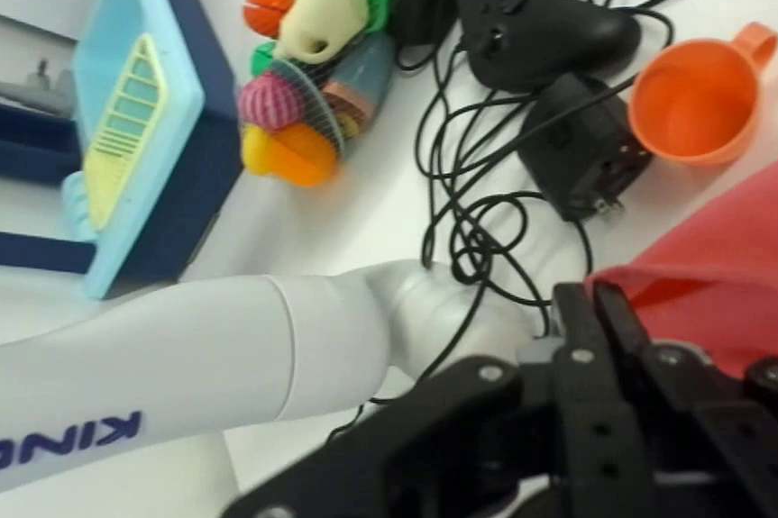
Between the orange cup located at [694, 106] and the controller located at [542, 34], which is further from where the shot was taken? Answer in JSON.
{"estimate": "controller"}

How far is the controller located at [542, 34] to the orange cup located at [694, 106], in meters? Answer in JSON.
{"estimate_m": 0.101}

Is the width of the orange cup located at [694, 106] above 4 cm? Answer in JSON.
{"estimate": true}

